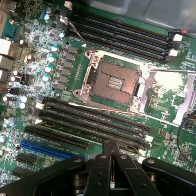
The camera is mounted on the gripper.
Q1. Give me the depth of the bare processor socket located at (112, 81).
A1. It's about 22.2 centimeters away.

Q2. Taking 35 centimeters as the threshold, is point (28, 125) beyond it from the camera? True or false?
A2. false

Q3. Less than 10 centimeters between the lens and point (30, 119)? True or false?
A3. false

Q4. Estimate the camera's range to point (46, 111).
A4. Point (46, 111) sits about 21.8 centimeters away.

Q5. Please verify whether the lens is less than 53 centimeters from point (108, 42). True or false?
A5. true

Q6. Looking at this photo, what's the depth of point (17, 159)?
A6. Around 21.4 centimeters.

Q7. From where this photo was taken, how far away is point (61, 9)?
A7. It's roughly 22.3 centimeters from the lens.

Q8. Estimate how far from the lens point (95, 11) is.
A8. It's roughly 22.1 centimeters from the lens.

